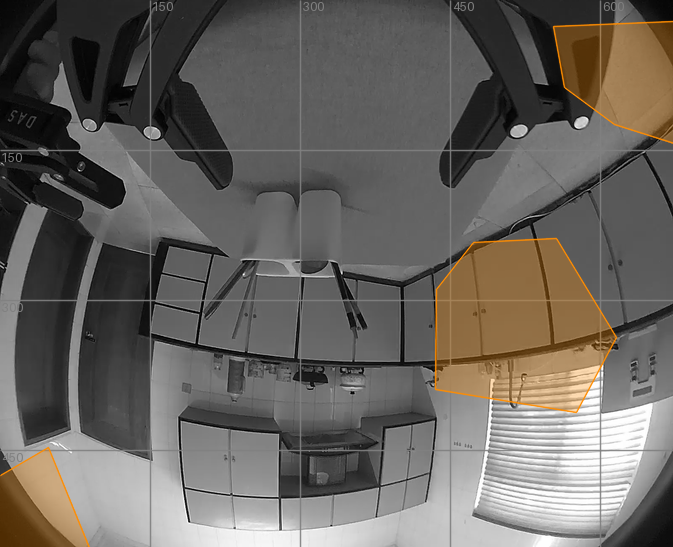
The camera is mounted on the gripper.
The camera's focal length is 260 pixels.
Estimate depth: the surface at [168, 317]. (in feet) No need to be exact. 5
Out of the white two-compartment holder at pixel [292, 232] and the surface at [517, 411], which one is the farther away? surface at [517, 411]
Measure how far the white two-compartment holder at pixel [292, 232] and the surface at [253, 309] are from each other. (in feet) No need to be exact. 5
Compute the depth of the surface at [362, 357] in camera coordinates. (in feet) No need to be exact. 6
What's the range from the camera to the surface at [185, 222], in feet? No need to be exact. 5
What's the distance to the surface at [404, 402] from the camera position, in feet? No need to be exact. 8
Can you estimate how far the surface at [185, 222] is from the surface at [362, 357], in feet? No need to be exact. 5
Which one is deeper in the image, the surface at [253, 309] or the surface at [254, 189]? surface at [253, 309]
